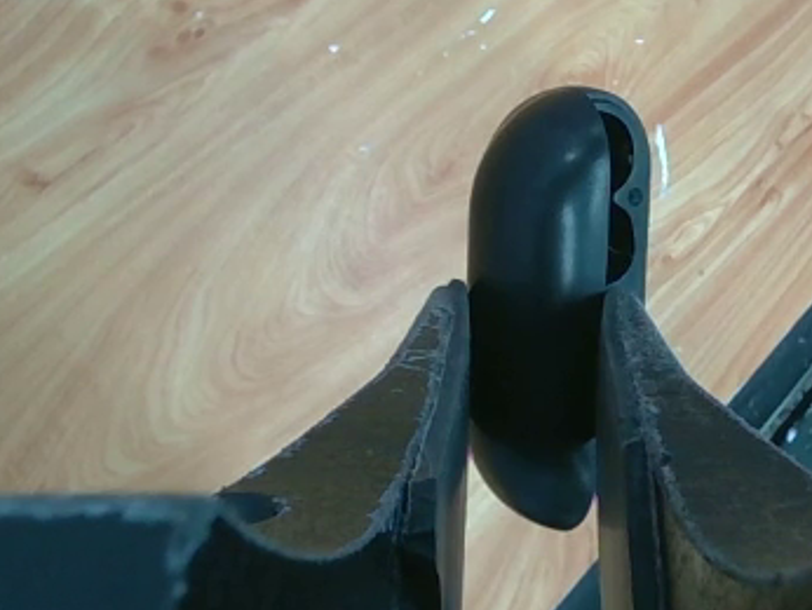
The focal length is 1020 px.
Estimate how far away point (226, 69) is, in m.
0.37
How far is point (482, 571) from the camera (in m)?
0.40
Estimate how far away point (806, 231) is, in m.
0.52
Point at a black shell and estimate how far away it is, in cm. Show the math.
Position in the image: (545, 205)
Edges: (539, 523), (566, 87)
Size in pixels = sqrt((566 - 539)^2 + (523 - 87)^2) = 437 px
Real size: about 6.5 cm
Depth = focal length * real size / size in pixels = 1020 * 6.5 / 437 = 15.2 cm
